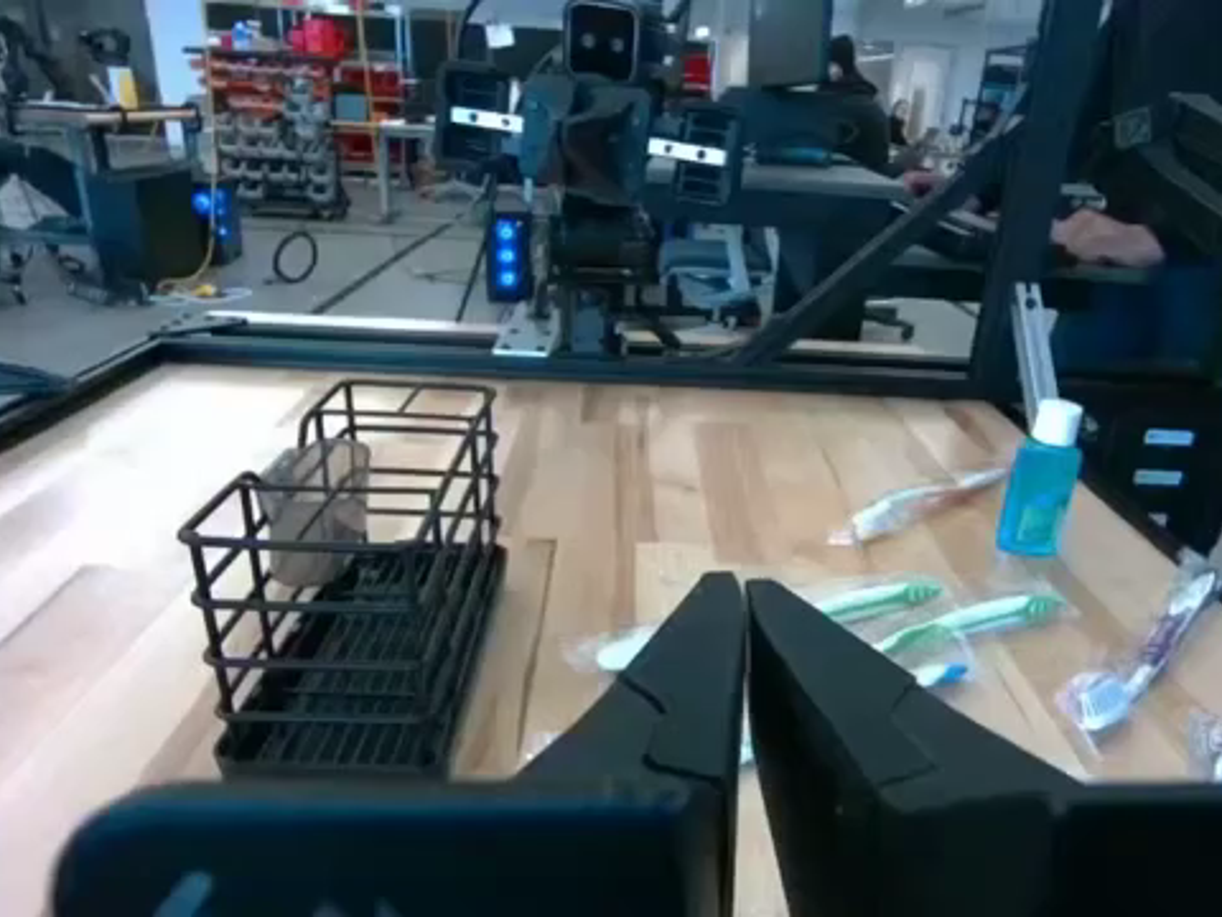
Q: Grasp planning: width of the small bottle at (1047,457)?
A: about 37 mm
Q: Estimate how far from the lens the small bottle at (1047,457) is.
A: about 493 mm
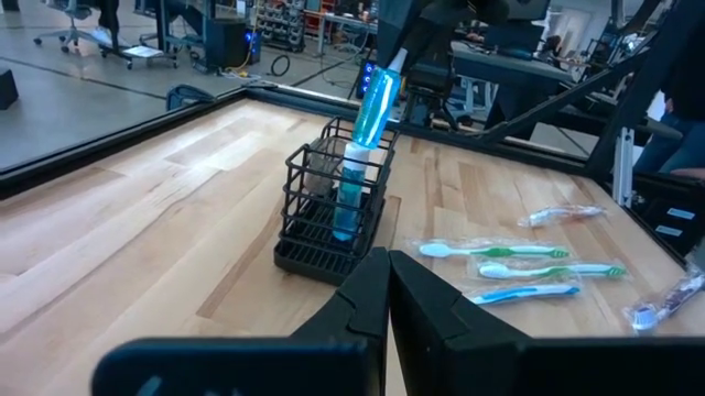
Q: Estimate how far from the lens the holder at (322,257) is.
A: about 341 mm
